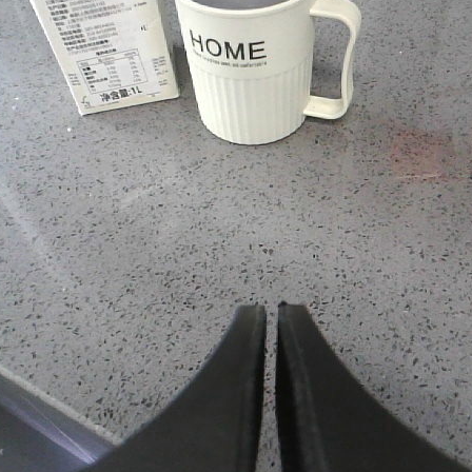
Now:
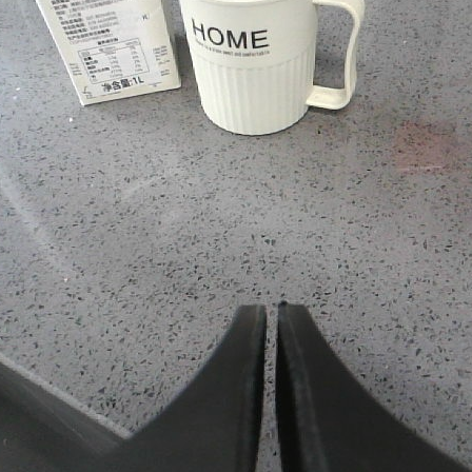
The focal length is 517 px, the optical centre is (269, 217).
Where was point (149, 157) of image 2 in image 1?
[147, 166]
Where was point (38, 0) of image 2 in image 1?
[37, 11]
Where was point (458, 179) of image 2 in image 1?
[454, 189]
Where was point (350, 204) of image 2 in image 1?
[347, 214]
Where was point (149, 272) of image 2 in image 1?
[147, 281]
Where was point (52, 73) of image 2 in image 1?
[50, 83]
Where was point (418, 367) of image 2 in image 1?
[415, 376]
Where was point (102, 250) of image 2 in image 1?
[100, 259]
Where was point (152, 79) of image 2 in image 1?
[150, 89]
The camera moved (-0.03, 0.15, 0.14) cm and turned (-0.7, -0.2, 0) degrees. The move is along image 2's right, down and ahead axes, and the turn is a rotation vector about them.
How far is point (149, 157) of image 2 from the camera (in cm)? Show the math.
Same point in image 1: (147, 166)
Lens distortion: small
Corrected for the turn = (147, 166) rotated by (0.7, 0.2, 0) degrees = (149, 160)
Disparity in y = 160 - 157 = 3 px, too small to triangulate
Estimated depth: about 33.0 cm
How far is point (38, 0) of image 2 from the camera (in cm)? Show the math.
Same point in image 1: (37, 11)
Lens distortion: small
Corrected for the turn = (37, 11) rotated by (0.7, 0.2, 0) degrees = (38, 4)
Disparity in y = 4 - 0 = 4 px, too small to triangulate
Estimated depth: about 29.6 cm
